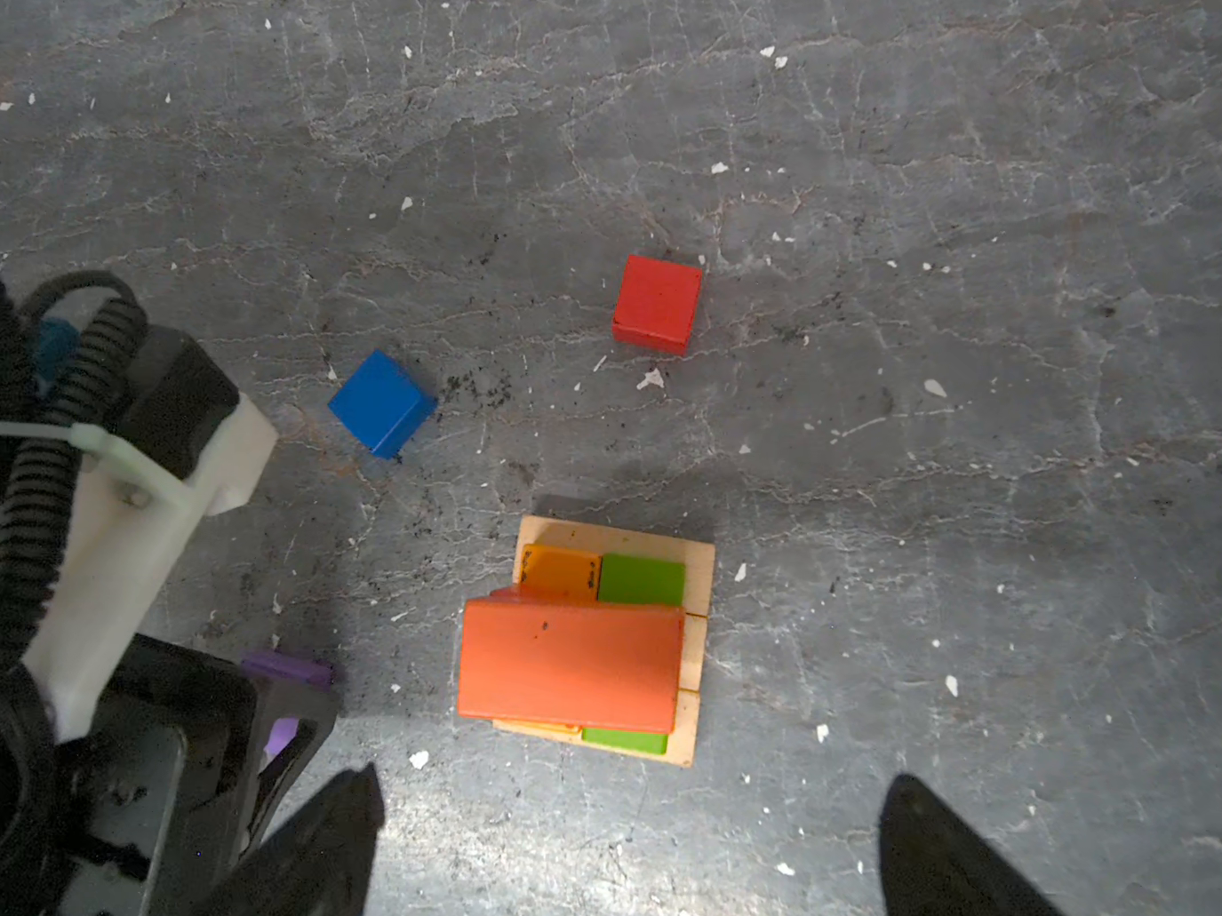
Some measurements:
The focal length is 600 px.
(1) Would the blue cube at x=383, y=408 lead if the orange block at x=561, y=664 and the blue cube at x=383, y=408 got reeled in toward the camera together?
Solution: no
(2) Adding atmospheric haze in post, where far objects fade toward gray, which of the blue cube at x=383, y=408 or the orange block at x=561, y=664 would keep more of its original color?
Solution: the orange block
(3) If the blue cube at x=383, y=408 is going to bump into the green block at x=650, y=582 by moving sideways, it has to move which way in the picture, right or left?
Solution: right
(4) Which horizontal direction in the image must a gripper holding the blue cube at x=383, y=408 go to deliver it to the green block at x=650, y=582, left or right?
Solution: right
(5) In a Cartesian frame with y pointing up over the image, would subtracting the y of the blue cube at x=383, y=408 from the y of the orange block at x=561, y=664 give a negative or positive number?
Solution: negative
